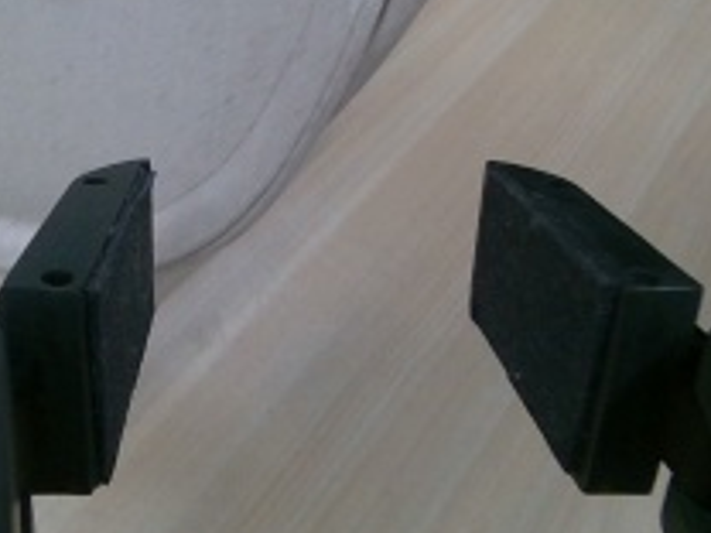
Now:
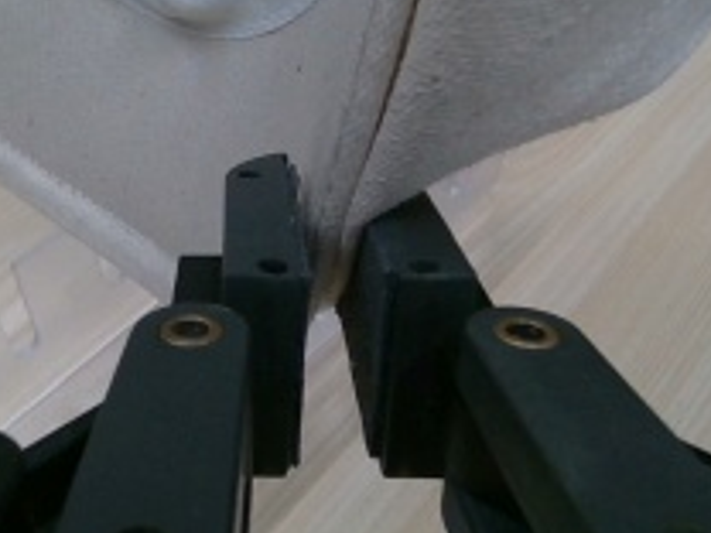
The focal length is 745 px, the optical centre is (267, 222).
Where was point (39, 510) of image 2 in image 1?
on the gripper
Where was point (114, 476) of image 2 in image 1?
on the gripper
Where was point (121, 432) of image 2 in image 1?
on the gripper
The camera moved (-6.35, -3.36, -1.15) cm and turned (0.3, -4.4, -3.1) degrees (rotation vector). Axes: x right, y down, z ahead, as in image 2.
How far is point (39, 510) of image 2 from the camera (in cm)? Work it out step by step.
In image 1: it moves with the camera, so can't triangulate
Depth by eye ≈ 6.6 cm
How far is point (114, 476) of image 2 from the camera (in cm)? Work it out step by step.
In image 1: it moves with the camera, so can't triangulate
Depth by eye ≈ 5.7 cm
